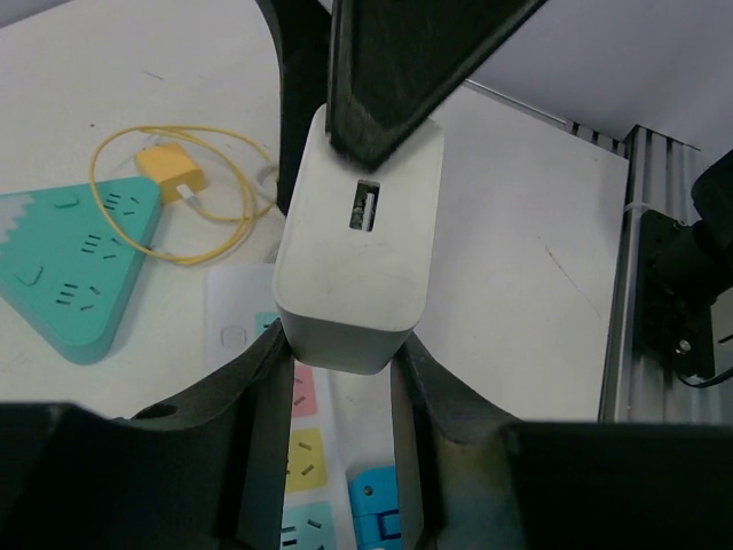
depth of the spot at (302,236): 0.093 meters
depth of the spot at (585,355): 0.383 meters
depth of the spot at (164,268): 0.351 meters
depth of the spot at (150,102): 0.458 meters
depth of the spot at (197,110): 0.465 meters
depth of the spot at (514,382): 0.355 meters
